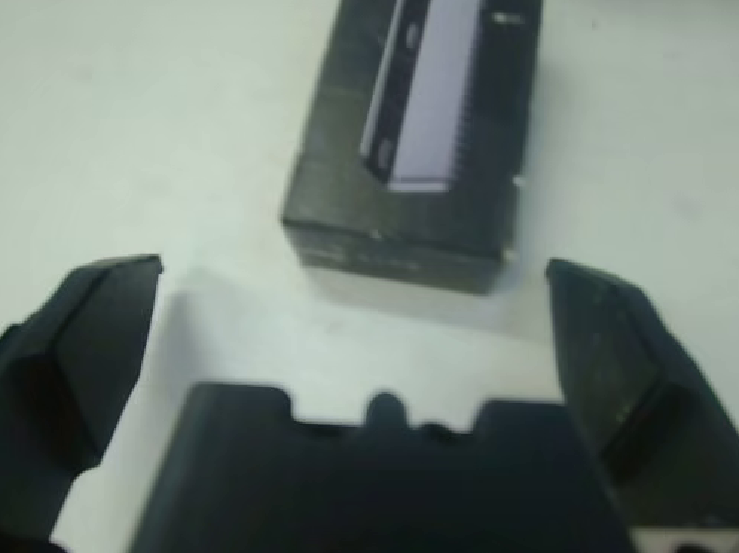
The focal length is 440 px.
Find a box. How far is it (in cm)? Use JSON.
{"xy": [356, 216], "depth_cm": 11.1}
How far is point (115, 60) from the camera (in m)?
0.200
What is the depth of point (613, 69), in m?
0.168
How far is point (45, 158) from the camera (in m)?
0.172
